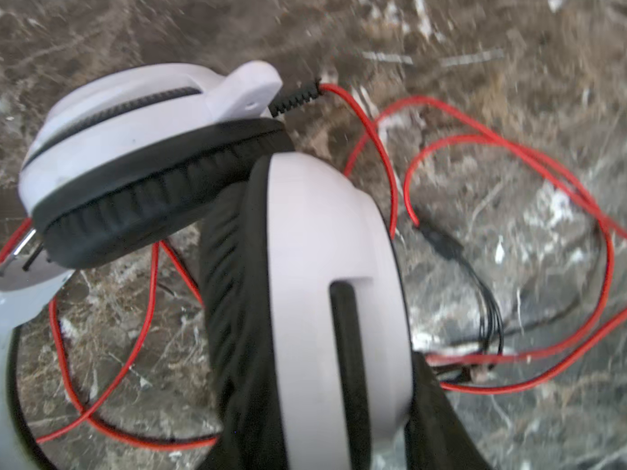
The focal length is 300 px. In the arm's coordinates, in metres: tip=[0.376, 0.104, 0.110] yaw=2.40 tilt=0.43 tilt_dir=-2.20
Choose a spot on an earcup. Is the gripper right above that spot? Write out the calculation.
Earcup: pixel (107, 215)
Where the gripper would land: (342, 369)
Error right in the image: about -0.073 m
Error up in the image: about 0.044 m
Image right, in the arm's axes = (cos(yaw), sin(yaw)) = (cos(2.40), sin(2.40)) = (-0.737, 0.675)
Image up, in the arm's axes = (-sin(yaw), cos(yaw)) = (-0.675, -0.737)
Move = error right * image right + error up * image up = -0.073 * (-0.737, 0.675) + 0.044 * (-0.675, -0.737) = (0.024, -0.082) m
New position = tip + move = (0.376, 0.104) + (0.024, -0.082) = (0.400, 0.022) m
Length of the move = sqrt(0.024^2 + (-0.082)^2) = 0.085 m
Lined up (within 0.02 m)? 0.085 >= 0.02, so no
